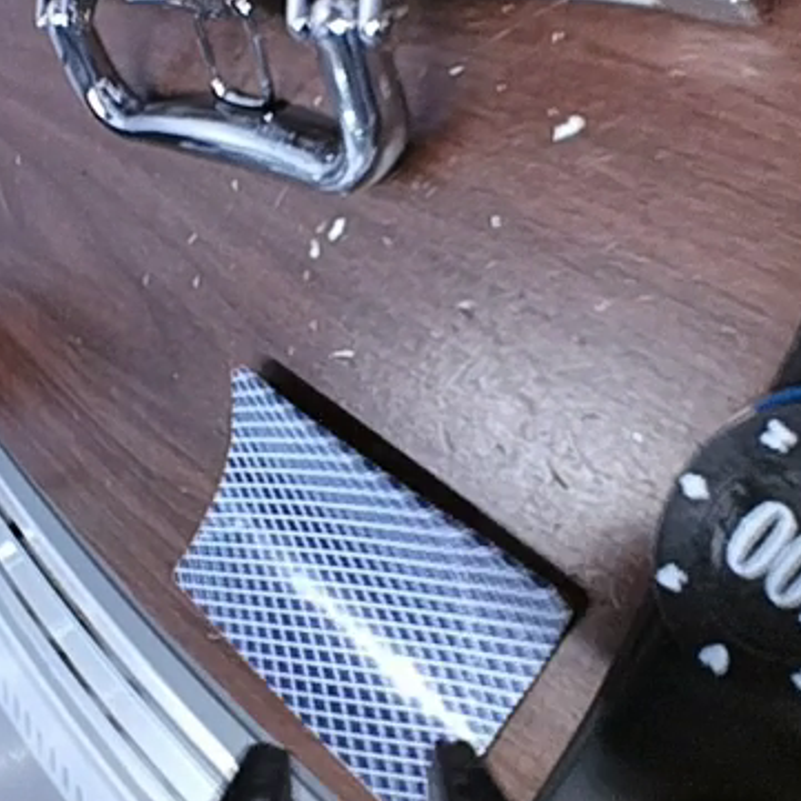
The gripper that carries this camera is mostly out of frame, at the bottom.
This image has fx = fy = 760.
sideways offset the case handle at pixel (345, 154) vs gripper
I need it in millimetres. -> Left 2 mm.
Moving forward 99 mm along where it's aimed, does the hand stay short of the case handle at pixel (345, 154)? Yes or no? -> No.
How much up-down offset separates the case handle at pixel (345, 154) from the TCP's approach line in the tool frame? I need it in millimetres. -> Up 72 mm.
